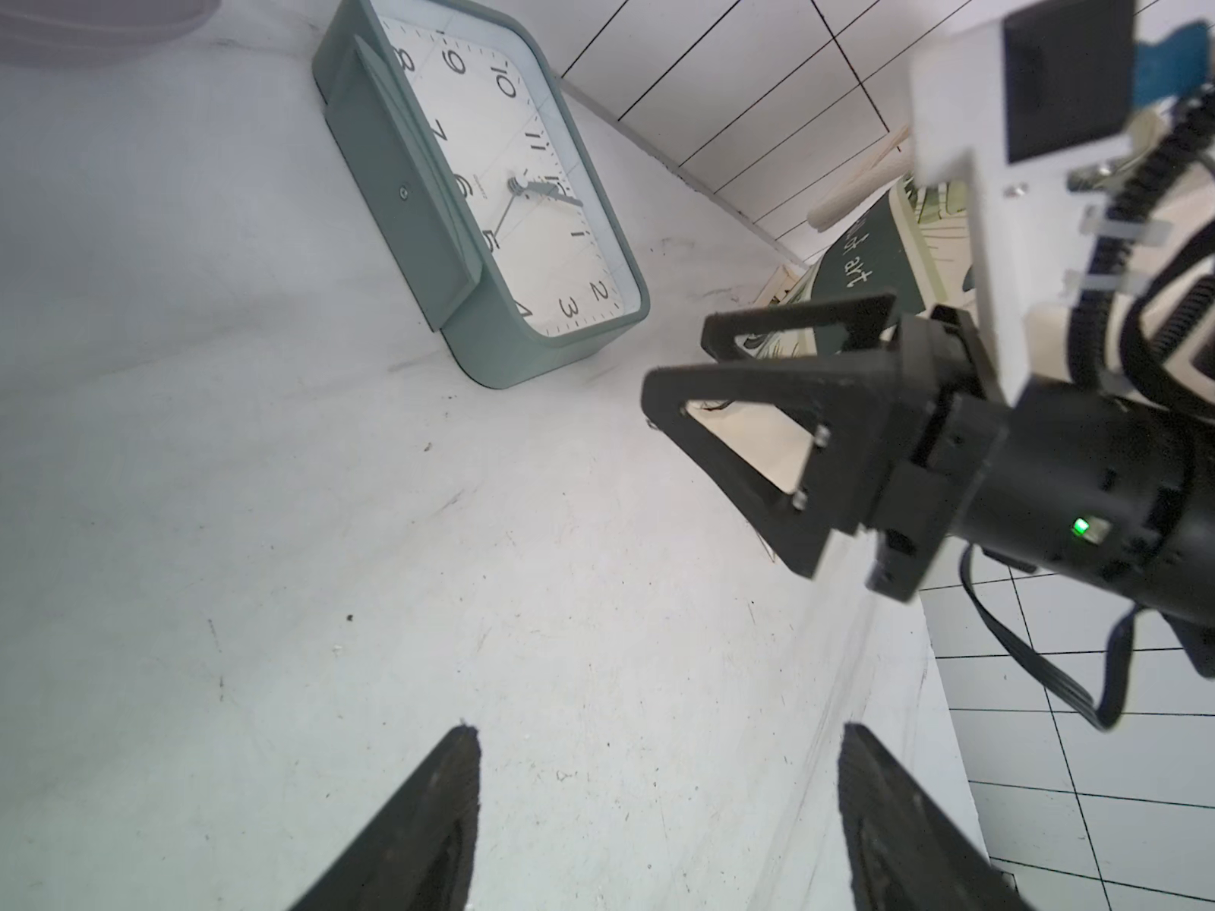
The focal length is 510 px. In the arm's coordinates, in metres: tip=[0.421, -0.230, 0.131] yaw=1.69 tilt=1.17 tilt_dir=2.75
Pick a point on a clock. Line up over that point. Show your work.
Clock: at (452, 127)
Where the gripper would land: (380, 740)
Offset right in the picture ≈ -0.036 m (as if seen from straight overhead; perspective puts the point's pixel right of the landing spot)
Offset up in the picture ≈ 0.206 m
Picture right, in the arm's axes = (cos(yaw), sin(yaw)) = (cos(1.69), sin(1.69)) = (-0.119, 0.993)
Picture up, in the arm's axes = (-sin(yaw), cos(yaw)) = (-0.993, -0.119)
Move = offset right * picture right + offset up * picture up = -0.036 * (-0.119, 0.993) + 0.206 * (-0.993, -0.119) = (-0.200, -0.060) m
Target = tip + move = (0.421, -0.230) + (-0.200, -0.060) = (0.221, -0.290) m
Length of the move = sqrt((-0.200)^2 + (-0.060)^2) = 0.209 m
Already lined up (within 0.02 m)? 0.209 >= 0.02, so no
